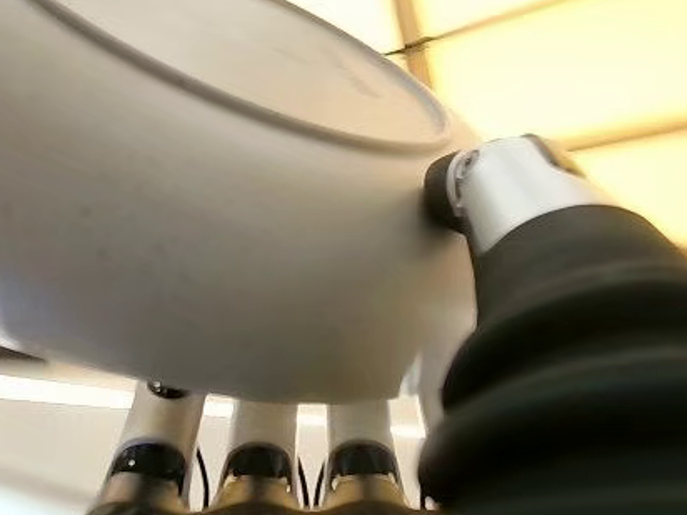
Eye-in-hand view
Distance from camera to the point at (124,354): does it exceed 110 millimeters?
No
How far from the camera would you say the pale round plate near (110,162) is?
8.2 centimeters
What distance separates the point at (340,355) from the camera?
9.6 centimeters
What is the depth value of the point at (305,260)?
9.1 centimeters
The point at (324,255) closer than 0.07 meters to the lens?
No
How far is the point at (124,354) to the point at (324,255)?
3.8 centimeters
